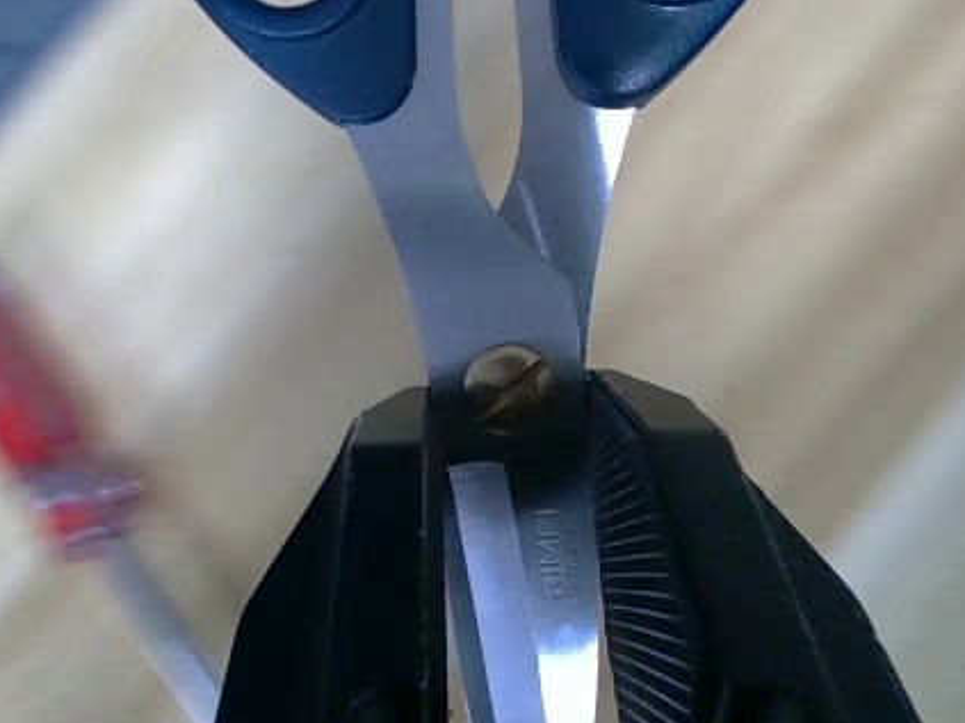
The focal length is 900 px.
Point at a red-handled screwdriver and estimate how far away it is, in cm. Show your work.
Position in the image: (10, 407)
Endpoints: (39, 520), (122, 464)
Size in the image = √((122 - 39)² + (520 - 464)²) = 100 px
Real size ≈ 2.5 cm
Depth = focal length × real size / size in the image = 900 × 2.5 / 100 = 22.5 cm
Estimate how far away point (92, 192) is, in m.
0.242
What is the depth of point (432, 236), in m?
0.093
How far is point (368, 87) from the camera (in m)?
0.086
